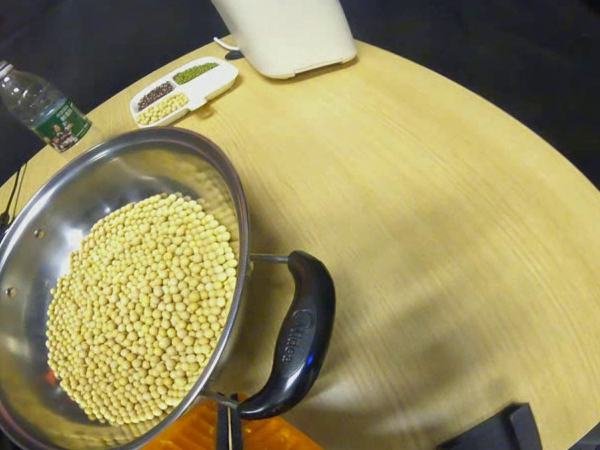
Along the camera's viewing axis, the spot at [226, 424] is 4 inches out.
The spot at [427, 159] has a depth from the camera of 9 inches.
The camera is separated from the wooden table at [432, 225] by 8 inches.
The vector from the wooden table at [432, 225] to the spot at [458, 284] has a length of 2 inches.
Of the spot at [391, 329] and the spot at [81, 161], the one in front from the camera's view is the spot at [391, 329].
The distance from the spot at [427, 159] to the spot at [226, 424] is 9 inches.
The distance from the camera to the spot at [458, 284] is 7 inches.
